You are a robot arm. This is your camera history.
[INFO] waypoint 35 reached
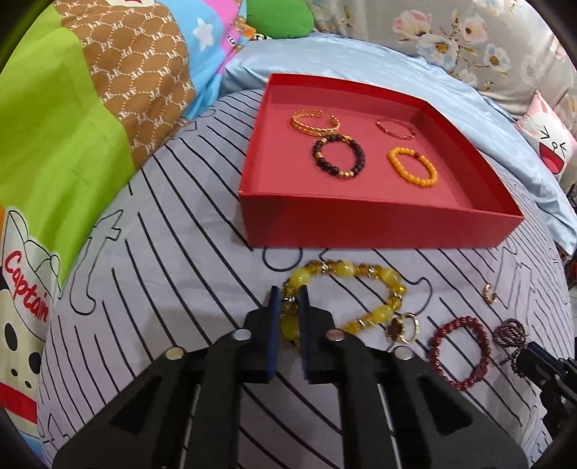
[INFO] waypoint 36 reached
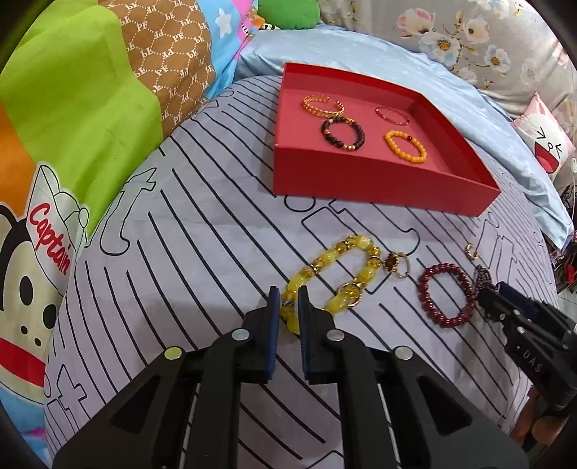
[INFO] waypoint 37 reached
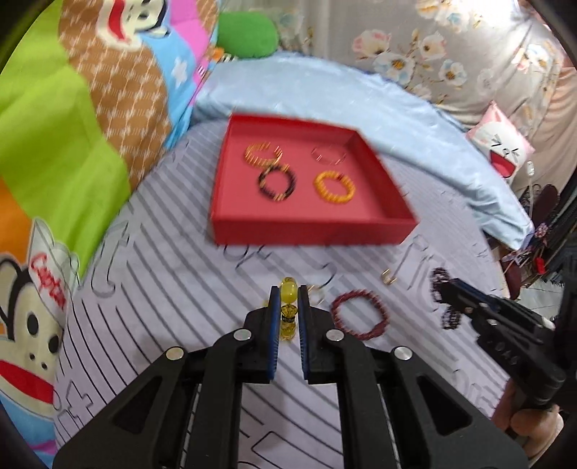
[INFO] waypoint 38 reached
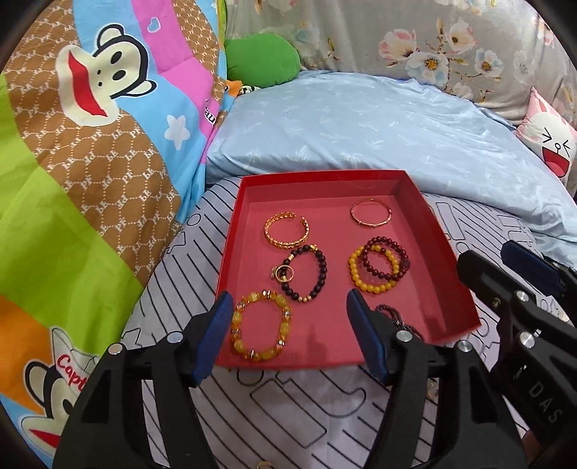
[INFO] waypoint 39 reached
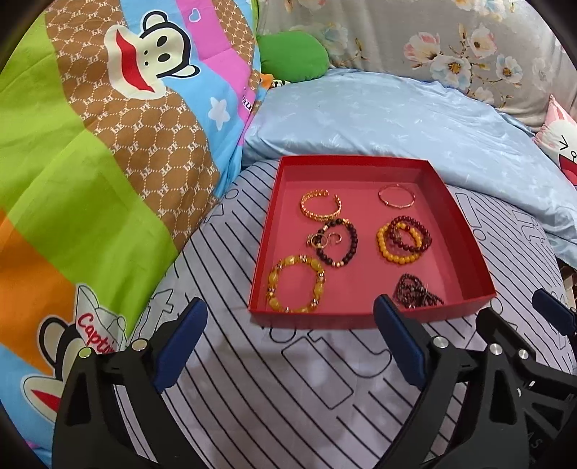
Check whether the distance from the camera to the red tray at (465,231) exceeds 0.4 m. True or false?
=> False.
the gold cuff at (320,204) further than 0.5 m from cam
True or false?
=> False.
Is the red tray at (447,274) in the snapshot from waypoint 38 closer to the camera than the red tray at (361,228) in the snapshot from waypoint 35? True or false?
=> False.
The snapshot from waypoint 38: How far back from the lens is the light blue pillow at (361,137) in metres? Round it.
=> About 0.39 m.
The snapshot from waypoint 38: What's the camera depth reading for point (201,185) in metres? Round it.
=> About 0.38 m.
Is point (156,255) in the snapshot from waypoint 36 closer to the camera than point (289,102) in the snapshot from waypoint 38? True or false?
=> True.
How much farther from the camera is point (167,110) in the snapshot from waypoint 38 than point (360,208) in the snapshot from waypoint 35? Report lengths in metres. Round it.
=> 0.17 m.
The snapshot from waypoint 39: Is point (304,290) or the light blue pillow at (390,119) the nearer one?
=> Point (304,290).
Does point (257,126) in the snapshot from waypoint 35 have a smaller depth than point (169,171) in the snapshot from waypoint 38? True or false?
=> True.
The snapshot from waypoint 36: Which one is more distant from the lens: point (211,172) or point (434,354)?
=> Point (211,172).
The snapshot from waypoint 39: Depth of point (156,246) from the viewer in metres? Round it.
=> About 0.24 m.
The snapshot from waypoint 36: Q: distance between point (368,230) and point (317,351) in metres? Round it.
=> About 0.12 m.
